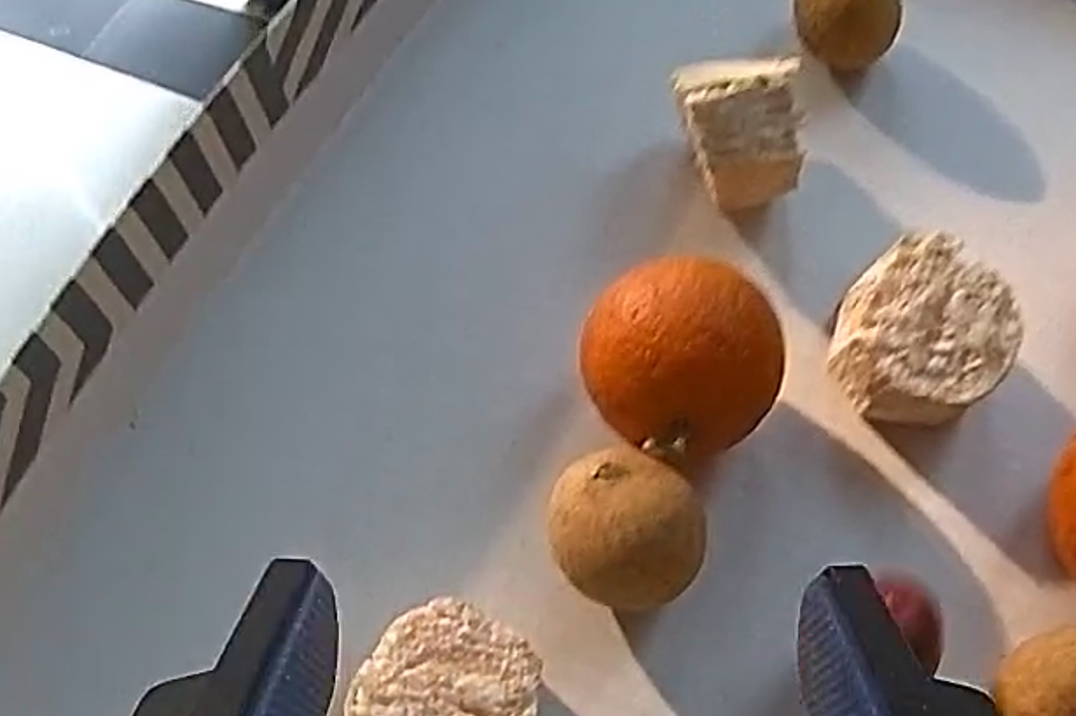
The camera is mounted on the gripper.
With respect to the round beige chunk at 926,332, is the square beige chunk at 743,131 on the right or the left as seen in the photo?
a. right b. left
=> b.
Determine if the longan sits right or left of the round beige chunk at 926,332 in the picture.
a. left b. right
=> a.
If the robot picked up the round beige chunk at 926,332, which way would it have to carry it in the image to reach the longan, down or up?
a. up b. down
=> b.
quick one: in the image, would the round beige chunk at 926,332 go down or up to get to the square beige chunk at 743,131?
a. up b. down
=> a.
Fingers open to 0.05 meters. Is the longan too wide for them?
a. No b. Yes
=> a.
